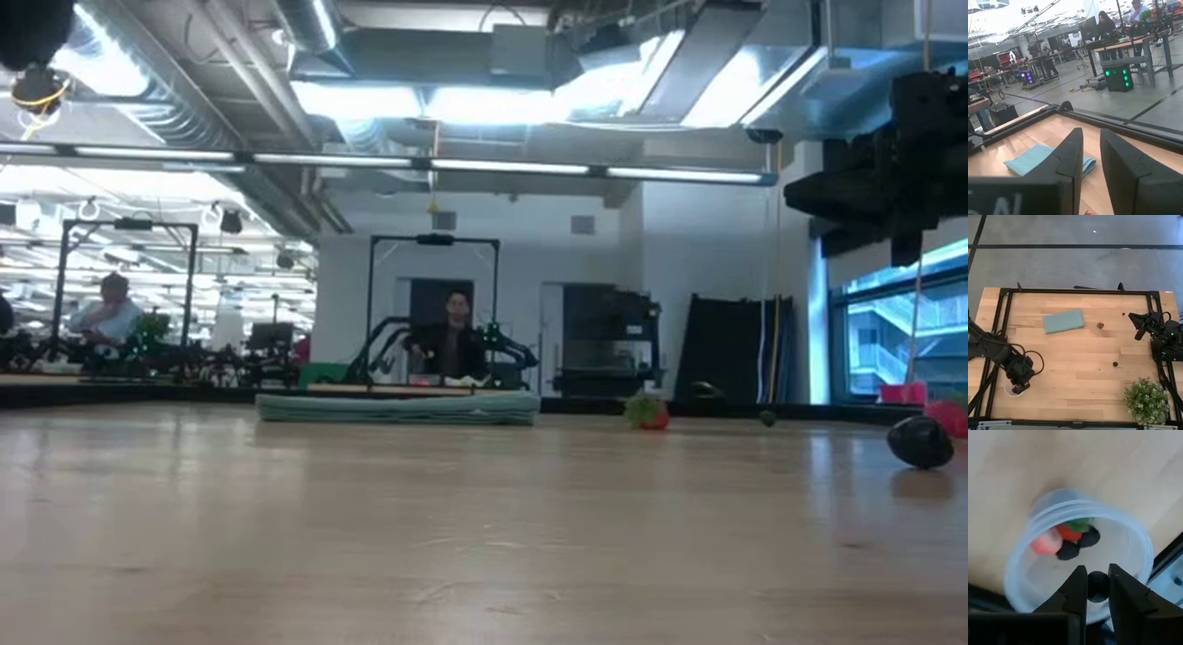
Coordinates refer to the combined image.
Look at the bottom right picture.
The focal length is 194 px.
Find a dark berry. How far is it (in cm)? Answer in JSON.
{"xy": [1097, 587], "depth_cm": 9.2}
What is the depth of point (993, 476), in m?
0.169
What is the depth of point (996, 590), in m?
0.241
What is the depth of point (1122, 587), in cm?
7.5
